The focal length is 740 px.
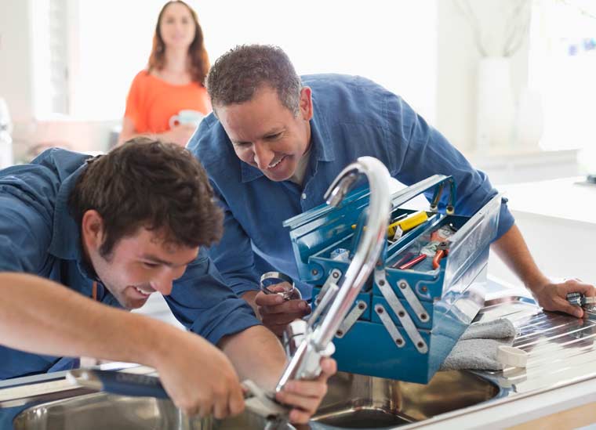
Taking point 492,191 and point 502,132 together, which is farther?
point 502,132

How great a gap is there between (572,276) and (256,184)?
1361 millimetres

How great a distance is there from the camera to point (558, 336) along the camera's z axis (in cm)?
143

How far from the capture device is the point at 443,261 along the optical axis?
1.14 meters

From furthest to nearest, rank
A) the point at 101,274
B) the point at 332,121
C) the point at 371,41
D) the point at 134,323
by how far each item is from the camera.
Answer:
the point at 371,41 → the point at 332,121 → the point at 101,274 → the point at 134,323

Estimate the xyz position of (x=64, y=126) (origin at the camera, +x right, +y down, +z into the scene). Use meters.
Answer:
(-1.18, -0.45, 3.74)

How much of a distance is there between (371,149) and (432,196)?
0.17 metres

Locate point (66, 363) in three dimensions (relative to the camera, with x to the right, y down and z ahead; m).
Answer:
(-0.42, 0.27, 1.33)

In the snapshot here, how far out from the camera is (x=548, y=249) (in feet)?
8.25

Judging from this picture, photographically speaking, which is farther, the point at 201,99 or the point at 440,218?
the point at 201,99

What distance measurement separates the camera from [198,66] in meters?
3.58

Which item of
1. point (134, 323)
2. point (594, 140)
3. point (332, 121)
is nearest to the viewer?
point (134, 323)

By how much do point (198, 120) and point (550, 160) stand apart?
217 centimetres

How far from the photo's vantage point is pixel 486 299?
1.67 m

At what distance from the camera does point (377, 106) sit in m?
1.70

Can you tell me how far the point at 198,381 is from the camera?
881 mm

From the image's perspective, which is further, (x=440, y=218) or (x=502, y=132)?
(x=502, y=132)

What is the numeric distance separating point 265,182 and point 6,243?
0.69m

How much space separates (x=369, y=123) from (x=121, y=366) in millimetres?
772

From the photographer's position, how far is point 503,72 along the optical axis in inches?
175

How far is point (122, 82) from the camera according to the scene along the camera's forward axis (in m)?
4.01

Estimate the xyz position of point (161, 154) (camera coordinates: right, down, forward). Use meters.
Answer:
(-0.20, -0.09, 1.07)

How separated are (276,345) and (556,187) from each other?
2.03 m
